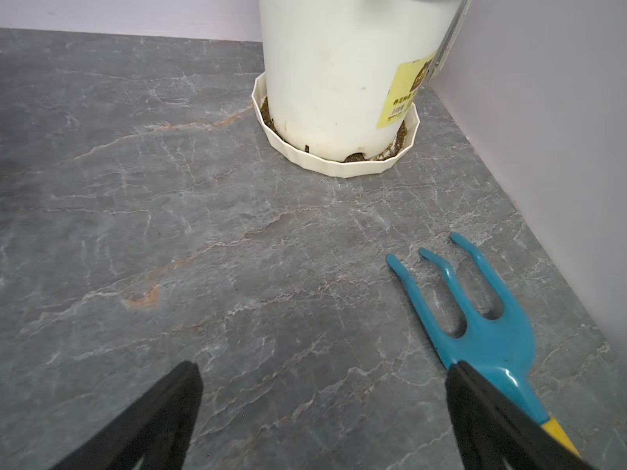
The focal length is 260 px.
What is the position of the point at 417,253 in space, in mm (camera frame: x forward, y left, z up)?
(204, -82, -14)

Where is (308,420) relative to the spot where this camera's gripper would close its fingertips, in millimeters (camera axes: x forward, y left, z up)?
(45, 5, -43)

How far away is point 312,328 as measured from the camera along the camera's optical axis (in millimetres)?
165

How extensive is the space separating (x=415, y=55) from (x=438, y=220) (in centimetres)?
12.0

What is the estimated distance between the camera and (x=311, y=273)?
18.4cm

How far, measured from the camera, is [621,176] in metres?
0.222

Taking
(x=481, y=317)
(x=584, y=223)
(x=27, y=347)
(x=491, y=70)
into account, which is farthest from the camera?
(x=491, y=70)

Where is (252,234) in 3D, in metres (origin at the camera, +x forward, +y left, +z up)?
(0.193, 0.044, 0.000)

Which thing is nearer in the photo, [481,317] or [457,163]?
[481,317]

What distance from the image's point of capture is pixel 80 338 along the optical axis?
0.148m

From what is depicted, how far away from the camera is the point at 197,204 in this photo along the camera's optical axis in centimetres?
20.1

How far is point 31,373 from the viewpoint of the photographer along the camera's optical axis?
0.452ft

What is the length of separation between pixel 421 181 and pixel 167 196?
218 mm

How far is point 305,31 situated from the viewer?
0.158m

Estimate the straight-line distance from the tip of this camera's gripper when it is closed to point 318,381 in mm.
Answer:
62

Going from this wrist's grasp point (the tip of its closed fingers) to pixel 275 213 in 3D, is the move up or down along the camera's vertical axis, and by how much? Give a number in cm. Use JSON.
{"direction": "up", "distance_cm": 6.5}

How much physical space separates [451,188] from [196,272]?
22.9 cm

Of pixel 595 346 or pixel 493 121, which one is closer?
pixel 595 346

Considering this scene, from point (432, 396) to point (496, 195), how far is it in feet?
0.627

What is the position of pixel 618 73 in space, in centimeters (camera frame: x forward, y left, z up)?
(21.8, -26.4, 13.1)

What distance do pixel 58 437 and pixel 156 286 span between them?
7.4 cm

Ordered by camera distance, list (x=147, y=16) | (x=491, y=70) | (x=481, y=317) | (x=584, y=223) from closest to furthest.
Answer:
1. (x=481, y=317)
2. (x=584, y=223)
3. (x=147, y=16)
4. (x=491, y=70)

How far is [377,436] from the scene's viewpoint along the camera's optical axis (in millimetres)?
141

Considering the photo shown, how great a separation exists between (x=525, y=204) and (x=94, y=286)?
411 mm

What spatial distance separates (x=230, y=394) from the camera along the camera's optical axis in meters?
0.143

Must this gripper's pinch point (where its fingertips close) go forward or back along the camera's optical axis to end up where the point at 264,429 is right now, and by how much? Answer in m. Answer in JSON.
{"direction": "forward", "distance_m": 0.041}
